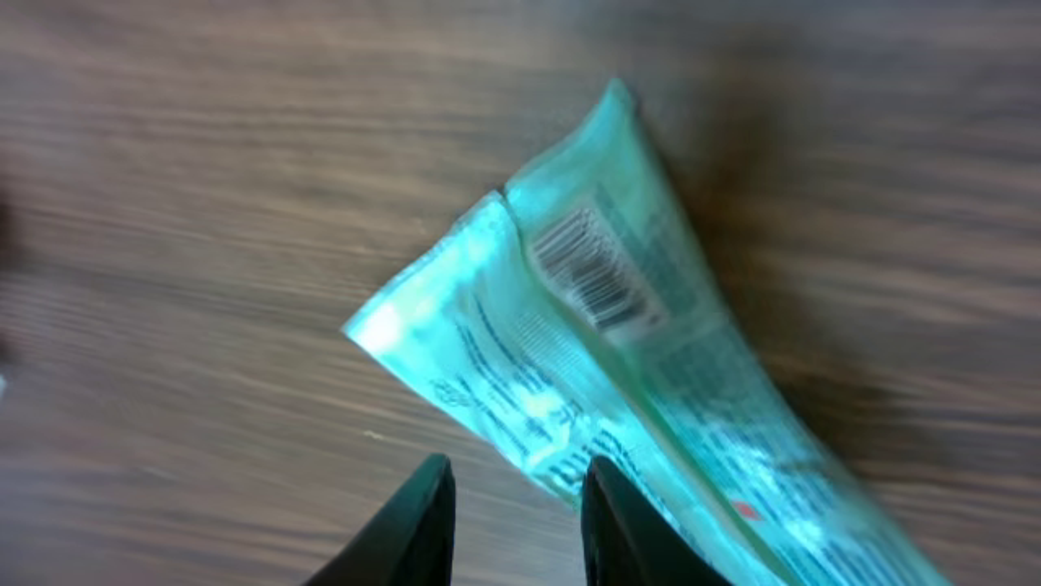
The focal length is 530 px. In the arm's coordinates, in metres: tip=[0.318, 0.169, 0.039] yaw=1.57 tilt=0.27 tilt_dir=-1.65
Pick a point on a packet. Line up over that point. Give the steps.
Packet: at (555, 327)
Going straight down, the gripper lands at: (560, 364)
Gap right in the image: about -0.002 m
Gap up in the image: about 0.010 m
Image right, in the arm's axes = (cos(yaw), sin(yaw)) = (cos(1.57), sin(1.57)) = (0.001, 1.000)
Image up, in the arm's axes = (-sin(yaw), cos(yaw)) = (-1.000, 0.001)
Move = gap right * image right + gap up * image up = -0.002 * (0.001, 1.000) + 0.010 * (-1.000, 0.001) = (-0.010, -0.002) m
Goal = tip + move = (0.318, 0.169) + (-0.010, -0.002) = (0.308, 0.167) m
Length of the move = sqrt((-0.010)^2 + (-0.002)^2) = 0.010 m
Lined up before the move (within 0.02 m)? 0.010 < 0.02, so yes
